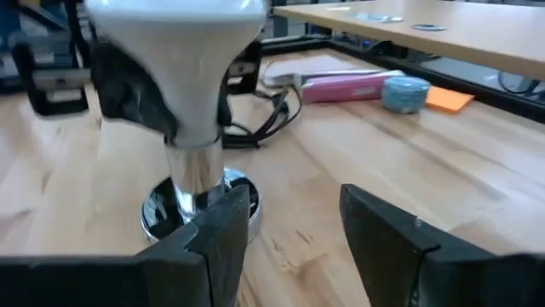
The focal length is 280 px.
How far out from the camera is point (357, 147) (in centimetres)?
32.8

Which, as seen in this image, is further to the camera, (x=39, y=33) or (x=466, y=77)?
(x=466, y=77)

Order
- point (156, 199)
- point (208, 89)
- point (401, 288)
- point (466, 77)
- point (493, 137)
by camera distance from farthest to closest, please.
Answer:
1. point (466, 77)
2. point (493, 137)
3. point (156, 199)
4. point (208, 89)
5. point (401, 288)

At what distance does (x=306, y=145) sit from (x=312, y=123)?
59mm

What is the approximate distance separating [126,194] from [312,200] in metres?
0.18

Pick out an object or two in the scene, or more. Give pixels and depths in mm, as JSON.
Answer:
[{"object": "socket", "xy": [197, 200], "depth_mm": 217}, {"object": "bulb", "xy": [184, 51], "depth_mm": 143}]

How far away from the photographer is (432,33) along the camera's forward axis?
59.5 centimetres

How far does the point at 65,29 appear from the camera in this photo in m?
0.19

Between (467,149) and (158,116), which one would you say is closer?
(158,116)

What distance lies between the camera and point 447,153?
31.0 centimetres

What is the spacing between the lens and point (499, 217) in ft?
0.75

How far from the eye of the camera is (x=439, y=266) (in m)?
0.05

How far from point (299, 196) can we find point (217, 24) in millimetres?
170

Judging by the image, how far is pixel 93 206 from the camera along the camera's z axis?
0.26 metres

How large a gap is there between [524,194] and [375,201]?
25.8cm

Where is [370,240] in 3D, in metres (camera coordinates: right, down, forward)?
(0.030, 0.026, 0.082)

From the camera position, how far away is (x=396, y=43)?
620mm

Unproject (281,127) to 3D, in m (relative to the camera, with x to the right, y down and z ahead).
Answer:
(0.013, -0.036, 0.369)
